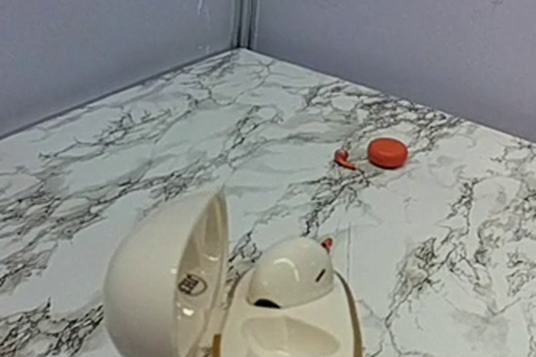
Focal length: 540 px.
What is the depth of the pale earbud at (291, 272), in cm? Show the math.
Actual size: about 1.5 cm
Endpoints: (250, 283), (329, 263)
Size in the image = sqrt((329 - 250)^2 + (283 - 263)^2) = 81 px
Distance = focal length * actual size / size in the image = 540 * 1.5 / 81 = 10.0 cm
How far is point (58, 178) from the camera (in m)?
0.56
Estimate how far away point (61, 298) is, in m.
0.40
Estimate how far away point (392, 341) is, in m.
0.39
